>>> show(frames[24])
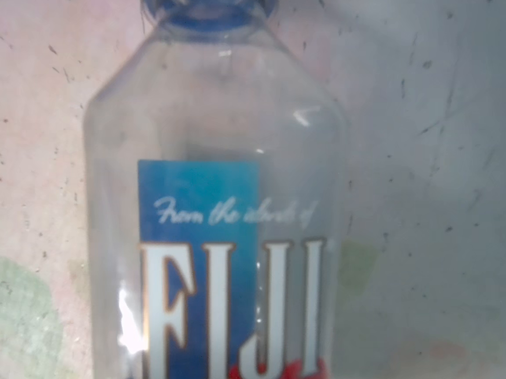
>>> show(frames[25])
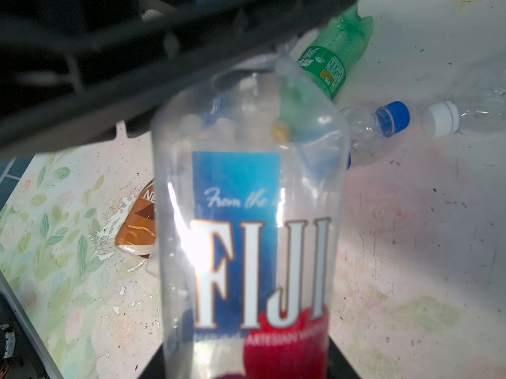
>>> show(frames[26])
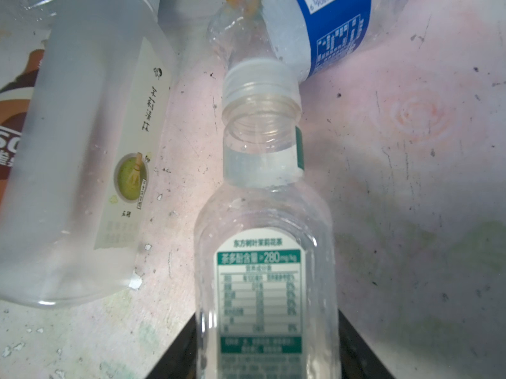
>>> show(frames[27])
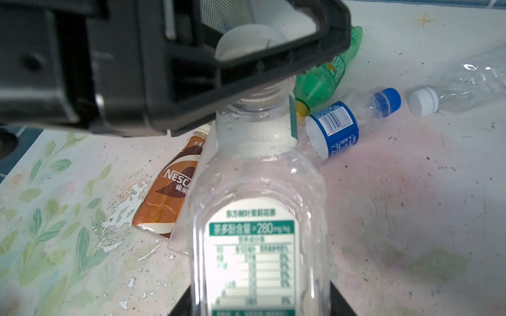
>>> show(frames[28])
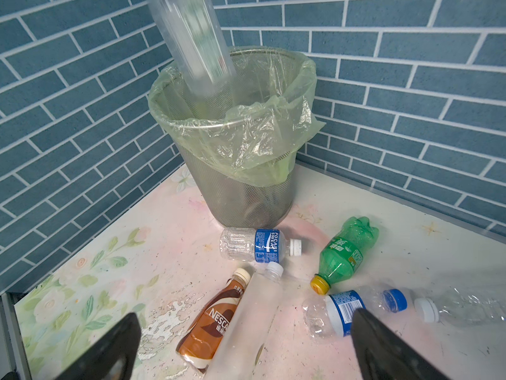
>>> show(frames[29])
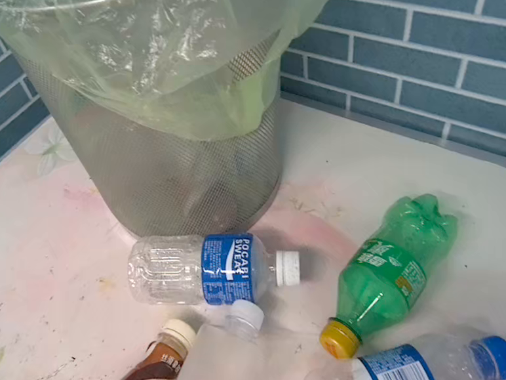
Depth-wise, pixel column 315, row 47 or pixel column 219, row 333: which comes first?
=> pixel column 219, row 333
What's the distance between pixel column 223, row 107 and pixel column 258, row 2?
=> about 9.7 centimetres
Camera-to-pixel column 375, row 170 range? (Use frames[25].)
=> about 25.5 centimetres
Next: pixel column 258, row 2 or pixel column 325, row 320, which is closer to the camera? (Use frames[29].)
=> pixel column 258, row 2
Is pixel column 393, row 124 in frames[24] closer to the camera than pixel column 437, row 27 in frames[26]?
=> yep
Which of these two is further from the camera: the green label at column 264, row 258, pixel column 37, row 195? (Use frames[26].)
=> pixel column 37, row 195
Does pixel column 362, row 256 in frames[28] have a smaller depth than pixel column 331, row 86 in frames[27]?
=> nope
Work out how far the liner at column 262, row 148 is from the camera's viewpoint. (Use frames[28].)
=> about 27.3 centimetres
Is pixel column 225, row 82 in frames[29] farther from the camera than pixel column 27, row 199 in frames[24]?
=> yep
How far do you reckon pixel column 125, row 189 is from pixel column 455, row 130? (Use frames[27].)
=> about 48.8 centimetres
